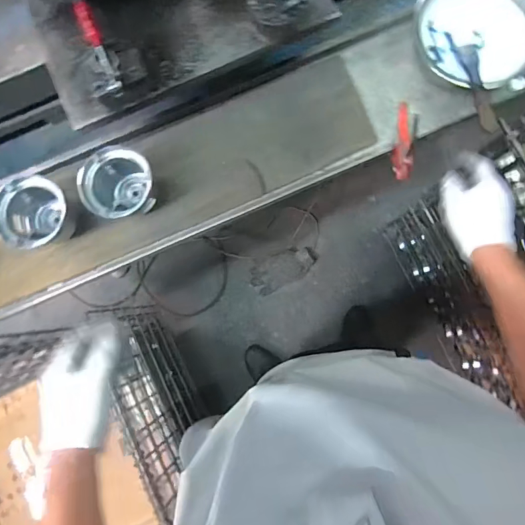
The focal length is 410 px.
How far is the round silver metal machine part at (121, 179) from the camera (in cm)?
56.9
